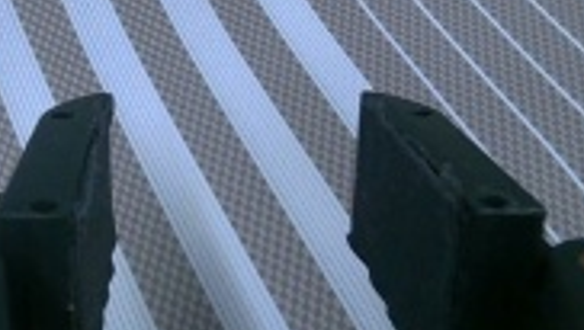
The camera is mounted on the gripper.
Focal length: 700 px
From the lens, the spot at (325, 273) is about 0.148 m away.
The depth at the spot at (296, 225) is 0.152 m.
Relative to the camera, the spot at (290, 46) sits at a depth of 0.175 m.
A string stretched from the spot at (527, 8) to the spot at (296, 225) would measure 0.086 m.
The difference in camera distance, the spot at (248, 321) minus the spot at (389, 203), is 0.049 m.
